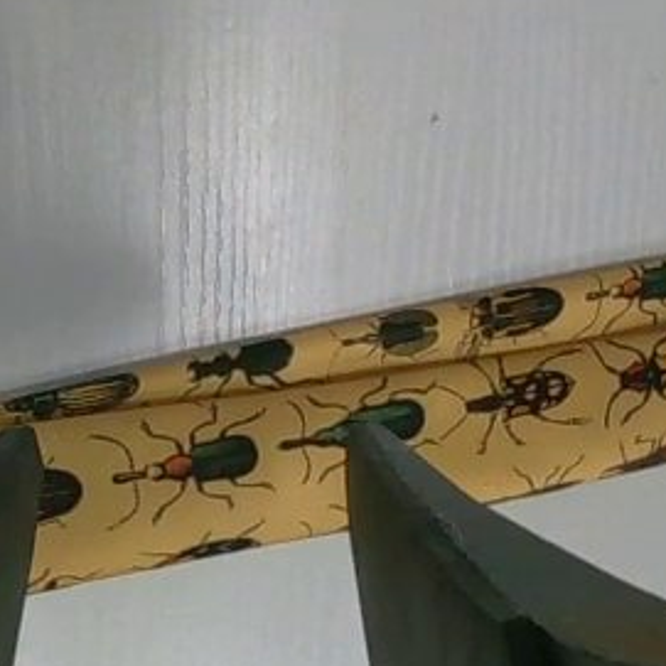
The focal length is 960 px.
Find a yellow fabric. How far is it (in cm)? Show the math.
Pixel: (539, 387)
Edges: (182, 360), (220, 550)
Apparent size = √((220 − 182)² + (550 − 360)²) = 194 px
Real size ≈ 3.5 cm
Depth = focal length × real size / apparent size = 960 × 3.5 / 194 = 17.3 cm
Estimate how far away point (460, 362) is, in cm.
18.7
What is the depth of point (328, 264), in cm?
17.6
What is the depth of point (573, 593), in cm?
8.2
